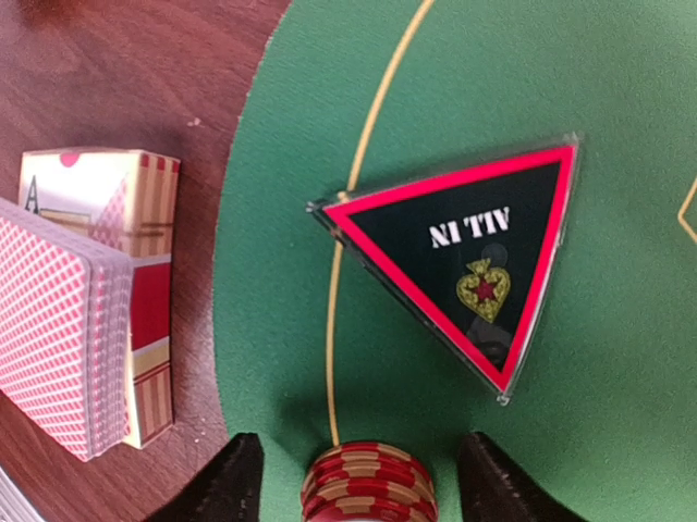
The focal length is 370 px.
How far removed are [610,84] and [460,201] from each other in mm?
60

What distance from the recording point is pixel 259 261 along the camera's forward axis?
0.321ft

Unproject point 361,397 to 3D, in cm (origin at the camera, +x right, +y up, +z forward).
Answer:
(0.2, -3.8, 9.6)

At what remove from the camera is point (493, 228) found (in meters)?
0.078

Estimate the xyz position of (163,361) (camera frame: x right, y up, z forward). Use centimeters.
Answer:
(-6.0, -3.3, 10.4)

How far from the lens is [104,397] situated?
0.081 meters

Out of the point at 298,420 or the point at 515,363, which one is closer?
the point at 515,363

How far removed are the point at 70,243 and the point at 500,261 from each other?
105 mm

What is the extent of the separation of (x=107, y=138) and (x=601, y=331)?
0.556 ft

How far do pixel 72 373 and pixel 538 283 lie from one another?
117mm

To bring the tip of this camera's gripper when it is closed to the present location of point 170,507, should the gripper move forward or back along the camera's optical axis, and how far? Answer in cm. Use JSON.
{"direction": "back", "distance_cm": 3.6}

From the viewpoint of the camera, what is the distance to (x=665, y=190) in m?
0.078

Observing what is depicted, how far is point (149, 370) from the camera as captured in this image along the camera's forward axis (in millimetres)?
97

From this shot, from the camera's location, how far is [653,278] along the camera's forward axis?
80 millimetres

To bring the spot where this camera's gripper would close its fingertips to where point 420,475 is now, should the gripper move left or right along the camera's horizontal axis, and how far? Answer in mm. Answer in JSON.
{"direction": "right", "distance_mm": 17}

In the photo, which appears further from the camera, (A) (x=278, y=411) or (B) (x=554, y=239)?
(A) (x=278, y=411)

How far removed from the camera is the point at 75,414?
7.4cm

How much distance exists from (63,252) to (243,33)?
3.20 inches

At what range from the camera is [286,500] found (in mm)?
104

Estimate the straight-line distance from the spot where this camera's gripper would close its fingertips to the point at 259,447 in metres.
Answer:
0.029

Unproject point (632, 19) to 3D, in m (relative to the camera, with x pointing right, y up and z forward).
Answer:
(0.085, 0.073, 0.074)

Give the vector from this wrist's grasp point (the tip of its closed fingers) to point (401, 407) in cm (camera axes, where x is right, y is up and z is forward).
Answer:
(1.1, 1.4, 0.3)

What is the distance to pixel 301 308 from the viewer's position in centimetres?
9.7
